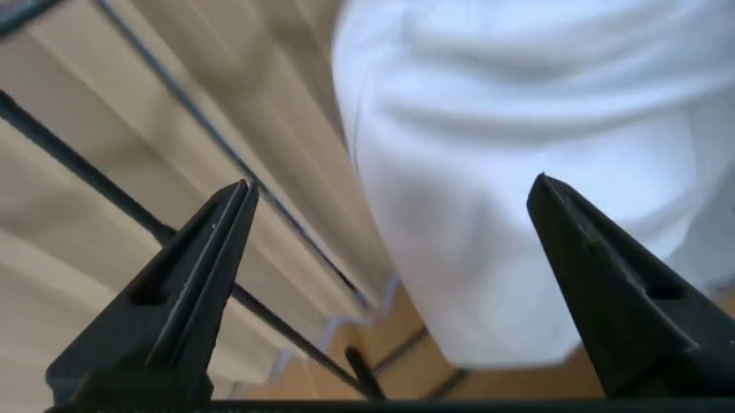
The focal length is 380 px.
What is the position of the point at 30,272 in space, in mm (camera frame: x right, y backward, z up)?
(-693, -782, -139)

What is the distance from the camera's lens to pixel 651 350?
98 millimetres

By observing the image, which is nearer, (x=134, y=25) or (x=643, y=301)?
(x=643, y=301)

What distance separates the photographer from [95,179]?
44.1cm

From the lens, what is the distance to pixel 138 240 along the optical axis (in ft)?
2.789

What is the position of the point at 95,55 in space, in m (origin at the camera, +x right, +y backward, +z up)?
(-0.437, -0.614, 0.247)

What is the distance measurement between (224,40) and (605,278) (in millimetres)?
735

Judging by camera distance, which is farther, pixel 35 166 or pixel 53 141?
pixel 35 166

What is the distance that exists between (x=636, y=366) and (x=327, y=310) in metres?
1.229

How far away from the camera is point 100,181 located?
0.446 m

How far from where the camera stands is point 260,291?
1.047 meters

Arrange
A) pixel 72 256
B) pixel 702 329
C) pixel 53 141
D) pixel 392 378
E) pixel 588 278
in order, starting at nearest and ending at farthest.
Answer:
pixel 702 329 → pixel 588 278 → pixel 53 141 → pixel 72 256 → pixel 392 378

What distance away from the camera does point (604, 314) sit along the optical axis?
0.116 metres

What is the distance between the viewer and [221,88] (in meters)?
0.709

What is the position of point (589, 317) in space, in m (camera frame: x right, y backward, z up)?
(0.075, -0.124, -0.037)

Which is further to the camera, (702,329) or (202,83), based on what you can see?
(202,83)

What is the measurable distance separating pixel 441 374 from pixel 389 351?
180 mm

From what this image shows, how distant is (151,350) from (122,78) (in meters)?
0.705

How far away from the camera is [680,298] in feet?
0.342

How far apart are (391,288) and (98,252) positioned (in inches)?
34.38

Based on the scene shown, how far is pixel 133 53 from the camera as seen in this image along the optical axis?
0.604 meters

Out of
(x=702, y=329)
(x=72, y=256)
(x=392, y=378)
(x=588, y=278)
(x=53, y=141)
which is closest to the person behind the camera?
(x=702, y=329)

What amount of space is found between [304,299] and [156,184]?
1.975 feet
